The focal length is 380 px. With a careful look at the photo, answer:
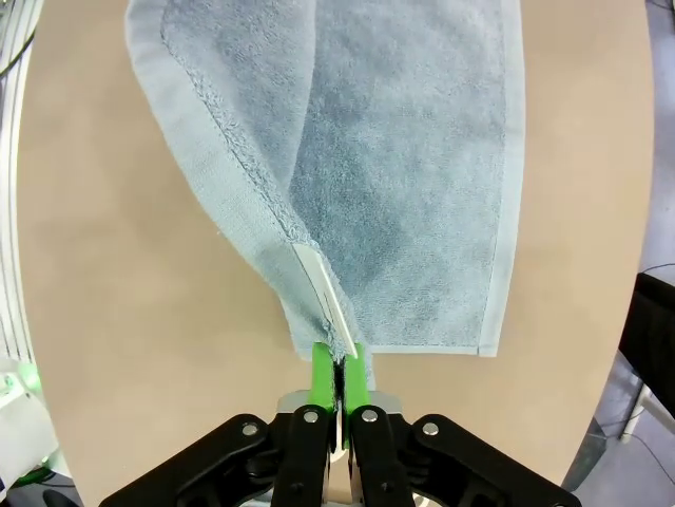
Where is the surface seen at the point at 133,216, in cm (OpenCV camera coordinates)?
(-16.5, -3.6, 27.3)

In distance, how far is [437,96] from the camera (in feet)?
0.845

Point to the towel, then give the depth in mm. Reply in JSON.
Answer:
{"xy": [401, 168], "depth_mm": 269}

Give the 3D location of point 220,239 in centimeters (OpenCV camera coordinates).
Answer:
(-8.9, -1.7, 27.8)

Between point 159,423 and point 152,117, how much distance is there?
0.272m

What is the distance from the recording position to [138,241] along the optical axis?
0.912ft

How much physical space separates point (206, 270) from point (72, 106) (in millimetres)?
191

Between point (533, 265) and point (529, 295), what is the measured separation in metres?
0.025

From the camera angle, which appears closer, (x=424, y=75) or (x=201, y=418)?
(x=424, y=75)

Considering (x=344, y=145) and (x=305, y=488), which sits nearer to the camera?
(x=305, y=488)

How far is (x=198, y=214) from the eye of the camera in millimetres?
274

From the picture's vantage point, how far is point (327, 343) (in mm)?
142

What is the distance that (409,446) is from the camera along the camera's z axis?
0.095m

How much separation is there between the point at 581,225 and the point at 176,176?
332mm

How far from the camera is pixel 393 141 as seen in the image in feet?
0.867

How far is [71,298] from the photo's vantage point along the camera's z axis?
288 millimetres

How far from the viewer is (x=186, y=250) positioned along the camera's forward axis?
28.0 centimetres

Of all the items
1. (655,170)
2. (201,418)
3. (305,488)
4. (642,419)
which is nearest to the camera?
(305,488)
